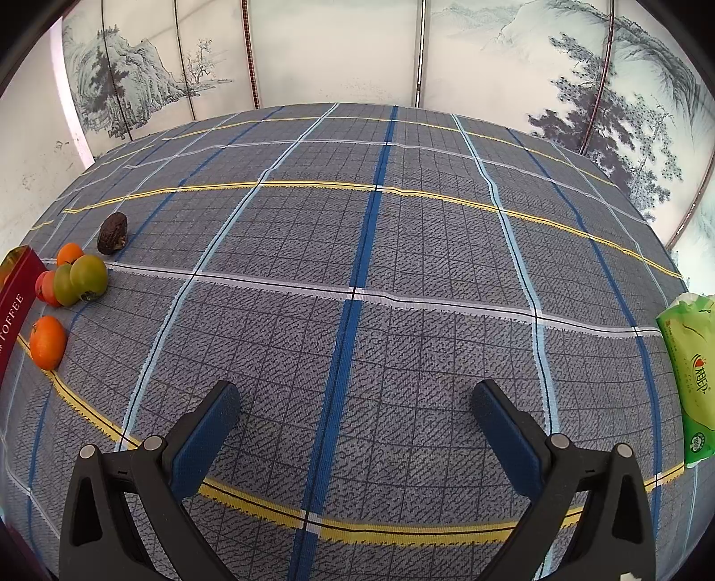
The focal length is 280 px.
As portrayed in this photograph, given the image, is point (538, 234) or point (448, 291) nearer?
point (448, 291)

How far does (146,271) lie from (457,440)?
0.220 m

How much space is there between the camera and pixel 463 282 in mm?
150

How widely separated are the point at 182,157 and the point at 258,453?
39.0 centimetres

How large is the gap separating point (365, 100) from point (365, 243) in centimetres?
71.8

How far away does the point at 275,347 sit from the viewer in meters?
0.126

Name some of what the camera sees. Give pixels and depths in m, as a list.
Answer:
- desk [402,250]: 0.165 m

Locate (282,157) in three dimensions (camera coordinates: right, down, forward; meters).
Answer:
(-0.077, -0.152, 0.251)

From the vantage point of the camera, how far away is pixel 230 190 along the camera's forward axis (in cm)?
21.5

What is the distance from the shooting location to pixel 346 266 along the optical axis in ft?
0.511

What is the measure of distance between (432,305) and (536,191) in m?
0.207

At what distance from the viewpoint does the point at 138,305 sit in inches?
5.53

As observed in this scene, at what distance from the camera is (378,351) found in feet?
0.409

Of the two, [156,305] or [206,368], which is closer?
[206,368]

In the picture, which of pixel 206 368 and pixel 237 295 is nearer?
pixel 206 368

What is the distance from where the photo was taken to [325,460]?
9.6 centimetres

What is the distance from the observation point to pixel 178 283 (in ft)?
0.494

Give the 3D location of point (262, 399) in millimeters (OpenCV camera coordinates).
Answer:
(-41, 42, 111)
